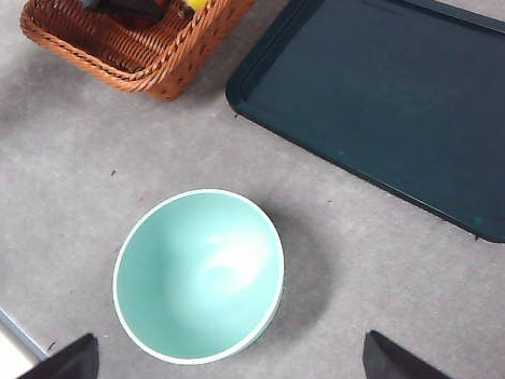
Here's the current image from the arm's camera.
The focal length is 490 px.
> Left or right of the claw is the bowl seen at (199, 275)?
left
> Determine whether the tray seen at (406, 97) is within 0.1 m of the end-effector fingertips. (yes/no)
no
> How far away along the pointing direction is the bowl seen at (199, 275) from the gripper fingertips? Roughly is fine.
24 cm
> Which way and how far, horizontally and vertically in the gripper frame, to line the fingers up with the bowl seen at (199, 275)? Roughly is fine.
left 3 cm / down 10 cm
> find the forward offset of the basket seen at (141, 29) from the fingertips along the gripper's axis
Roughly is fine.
42 cm
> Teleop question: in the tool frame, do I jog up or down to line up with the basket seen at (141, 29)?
up
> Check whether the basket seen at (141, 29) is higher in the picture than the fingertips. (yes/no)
yes
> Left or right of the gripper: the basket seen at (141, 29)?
left
